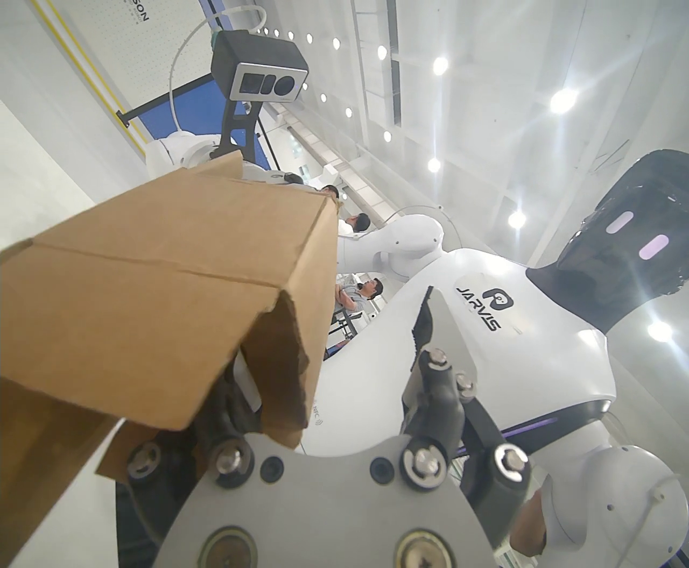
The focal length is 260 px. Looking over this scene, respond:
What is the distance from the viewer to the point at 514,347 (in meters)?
0.281

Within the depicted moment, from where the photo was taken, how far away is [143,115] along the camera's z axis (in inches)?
86.62

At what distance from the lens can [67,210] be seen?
39.9 centimetres

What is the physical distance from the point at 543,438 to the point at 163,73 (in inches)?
122.91

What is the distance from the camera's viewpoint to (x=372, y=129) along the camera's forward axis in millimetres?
5682

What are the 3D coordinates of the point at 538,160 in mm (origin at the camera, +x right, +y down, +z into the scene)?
(2989, -1836, 3501)

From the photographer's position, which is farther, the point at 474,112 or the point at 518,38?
the point at 474,112

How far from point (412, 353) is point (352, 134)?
7132 millimetres

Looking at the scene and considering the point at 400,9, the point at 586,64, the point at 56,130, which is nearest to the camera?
the point at 56,130

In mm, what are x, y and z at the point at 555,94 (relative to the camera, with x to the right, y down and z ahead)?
(2877, -2474, 2985)

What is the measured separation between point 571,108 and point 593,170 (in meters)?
0.817

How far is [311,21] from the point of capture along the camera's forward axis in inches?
201.93

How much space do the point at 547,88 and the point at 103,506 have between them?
499.6 cm

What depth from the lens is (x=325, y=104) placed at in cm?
627.0

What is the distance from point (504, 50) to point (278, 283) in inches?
197.82

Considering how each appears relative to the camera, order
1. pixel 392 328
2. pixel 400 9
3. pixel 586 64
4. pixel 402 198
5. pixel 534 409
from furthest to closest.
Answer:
pixel 402 198 > pixel 400 9 > pixel 586 64 > pixel 392 328 > pixel 534 409

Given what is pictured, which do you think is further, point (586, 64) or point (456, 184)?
point (456, 184)

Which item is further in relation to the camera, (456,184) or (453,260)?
(456,184)

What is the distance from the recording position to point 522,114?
133.06 inches

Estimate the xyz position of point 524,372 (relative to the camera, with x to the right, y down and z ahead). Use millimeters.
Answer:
(212, 91, 271)

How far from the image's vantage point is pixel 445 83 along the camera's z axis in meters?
3.959

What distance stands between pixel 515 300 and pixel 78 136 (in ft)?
8.102

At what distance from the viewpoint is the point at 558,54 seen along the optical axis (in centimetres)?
274.4
